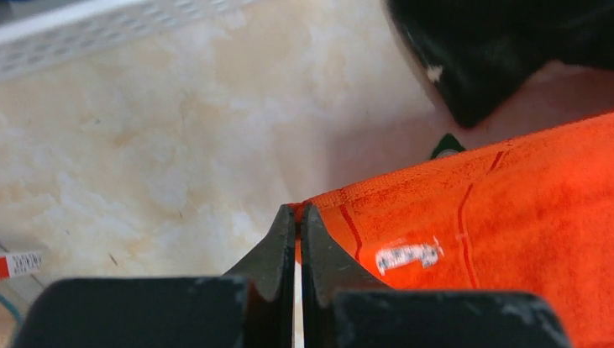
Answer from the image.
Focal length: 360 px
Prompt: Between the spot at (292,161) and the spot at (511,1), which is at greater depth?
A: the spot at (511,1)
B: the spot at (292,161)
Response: B

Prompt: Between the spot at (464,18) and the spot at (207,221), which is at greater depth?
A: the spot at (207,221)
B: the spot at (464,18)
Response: A

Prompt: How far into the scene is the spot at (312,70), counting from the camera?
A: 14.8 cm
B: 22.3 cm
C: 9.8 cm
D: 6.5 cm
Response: B

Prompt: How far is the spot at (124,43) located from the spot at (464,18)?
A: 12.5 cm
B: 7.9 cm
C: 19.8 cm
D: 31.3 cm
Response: C

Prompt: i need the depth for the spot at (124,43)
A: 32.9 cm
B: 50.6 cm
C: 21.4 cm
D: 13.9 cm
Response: C

